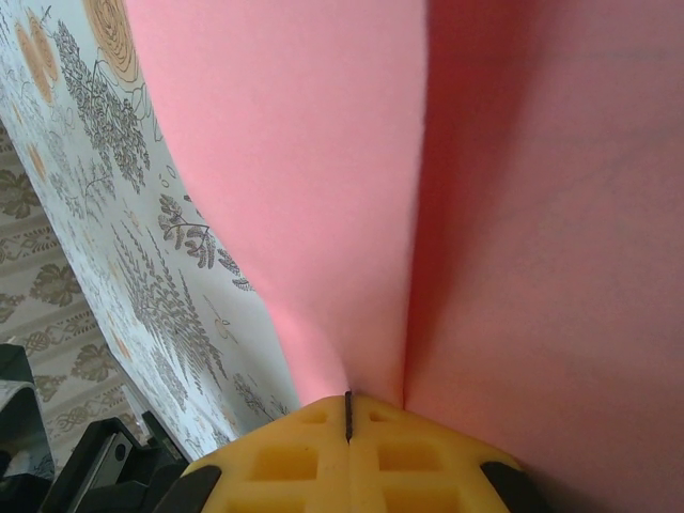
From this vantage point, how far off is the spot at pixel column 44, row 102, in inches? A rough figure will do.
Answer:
The depth is 9 in.
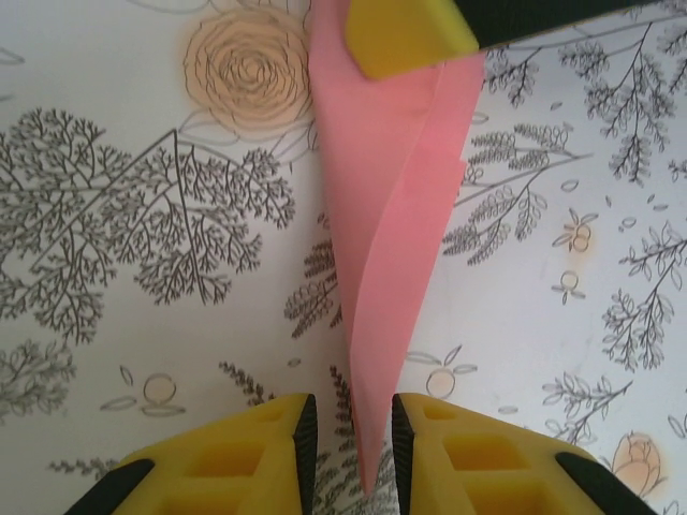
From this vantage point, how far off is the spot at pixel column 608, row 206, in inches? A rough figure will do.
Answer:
The depth is 5 in.
